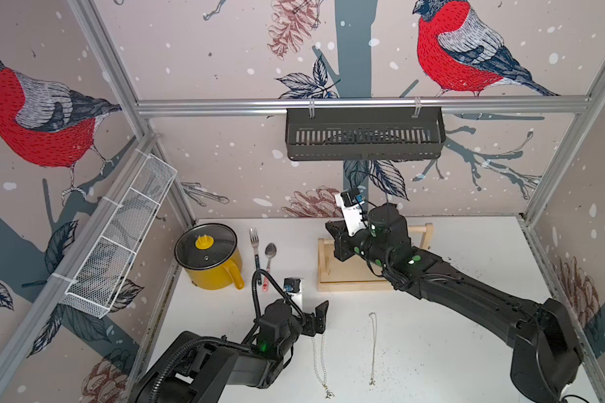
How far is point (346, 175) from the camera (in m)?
1.149
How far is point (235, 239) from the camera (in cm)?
101.5
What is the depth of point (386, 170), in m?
1.145
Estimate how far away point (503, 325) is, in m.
0.509
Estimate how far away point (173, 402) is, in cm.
45.7
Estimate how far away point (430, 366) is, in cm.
90.4
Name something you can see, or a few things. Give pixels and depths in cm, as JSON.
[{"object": "white wire mesh shelf", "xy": [93, 290], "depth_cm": 73.3}, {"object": "yellow pot with glass lid", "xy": [211, 255], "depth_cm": 97.6}]
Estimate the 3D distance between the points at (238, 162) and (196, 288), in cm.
40.4
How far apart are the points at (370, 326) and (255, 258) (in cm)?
41.9
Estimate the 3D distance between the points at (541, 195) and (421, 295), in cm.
79.3
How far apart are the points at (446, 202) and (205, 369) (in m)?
0.972
